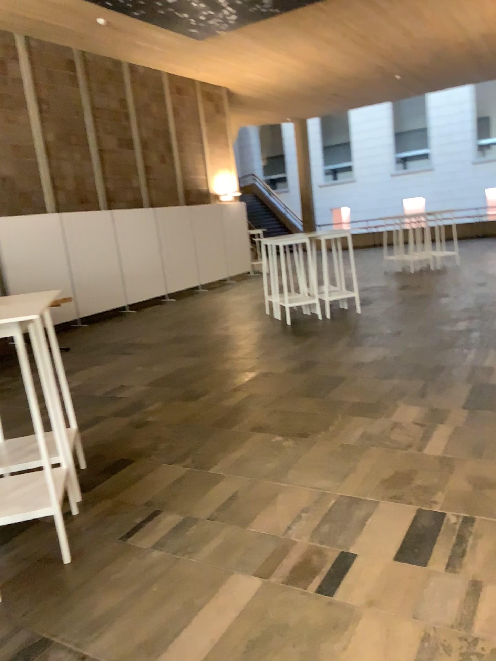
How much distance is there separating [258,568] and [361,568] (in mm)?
432

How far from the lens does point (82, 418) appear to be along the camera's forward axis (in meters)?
4.39

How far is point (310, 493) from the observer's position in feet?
9.50

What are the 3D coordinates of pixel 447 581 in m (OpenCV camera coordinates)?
(0.77, 0.99, 2.11)

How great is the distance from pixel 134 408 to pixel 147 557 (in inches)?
83.2

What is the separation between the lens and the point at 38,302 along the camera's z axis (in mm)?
2811

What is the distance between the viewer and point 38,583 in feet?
7.88

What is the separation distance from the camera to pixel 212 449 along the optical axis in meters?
3.60

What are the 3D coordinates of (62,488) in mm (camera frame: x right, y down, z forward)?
(-982, 875, 2912)

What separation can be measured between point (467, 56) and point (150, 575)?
103 inches

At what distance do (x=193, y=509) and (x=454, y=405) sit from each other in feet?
6.56

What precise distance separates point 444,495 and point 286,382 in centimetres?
221

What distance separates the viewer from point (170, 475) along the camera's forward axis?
330 cm

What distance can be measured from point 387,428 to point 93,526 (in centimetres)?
190

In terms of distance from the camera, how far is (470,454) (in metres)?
3.08

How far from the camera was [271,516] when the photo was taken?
271 centimetres

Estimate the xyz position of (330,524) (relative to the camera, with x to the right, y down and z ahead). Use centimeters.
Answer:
(40, 95, 258)

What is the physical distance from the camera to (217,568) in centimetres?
237
